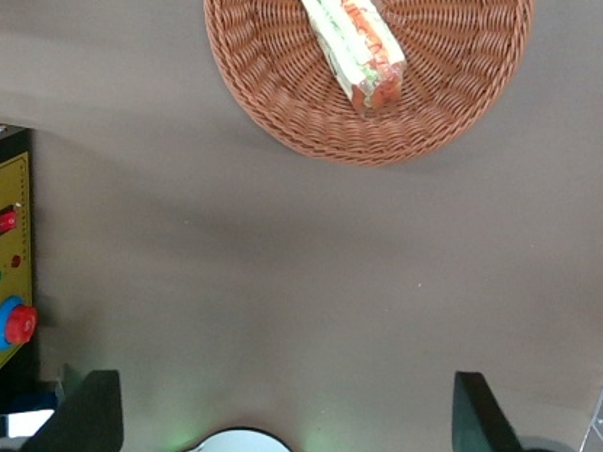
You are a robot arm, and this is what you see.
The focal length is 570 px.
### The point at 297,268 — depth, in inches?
Roughly 25.7 inches from the viewpoint.

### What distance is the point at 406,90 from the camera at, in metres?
Roughly 0.560 metres from the viewpoint.

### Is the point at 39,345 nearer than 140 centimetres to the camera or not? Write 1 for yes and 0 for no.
1

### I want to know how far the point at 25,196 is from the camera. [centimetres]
The point at 25,196 sits about 62.2 centimetres away.

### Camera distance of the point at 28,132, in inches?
Around 24.1 inches.

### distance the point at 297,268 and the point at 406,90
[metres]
0.234 metres

